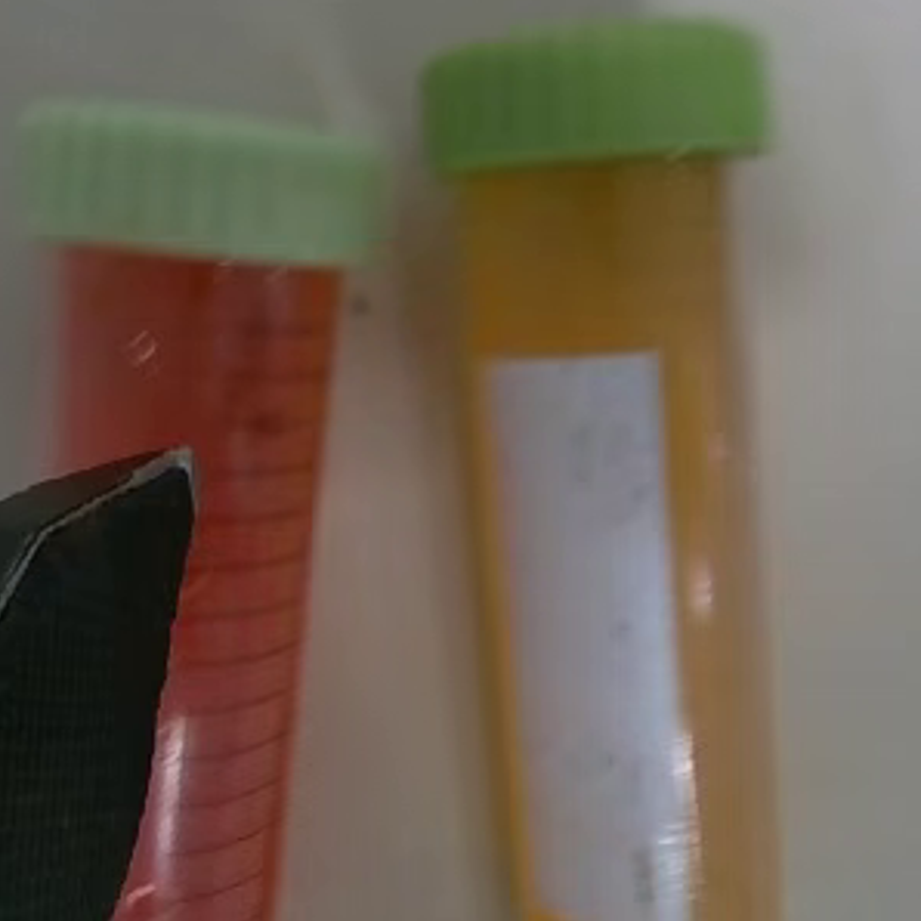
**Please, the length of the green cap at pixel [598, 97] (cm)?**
3cm.

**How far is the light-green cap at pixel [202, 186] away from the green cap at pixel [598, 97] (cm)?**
4cm.

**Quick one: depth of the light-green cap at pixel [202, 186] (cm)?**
11cm.

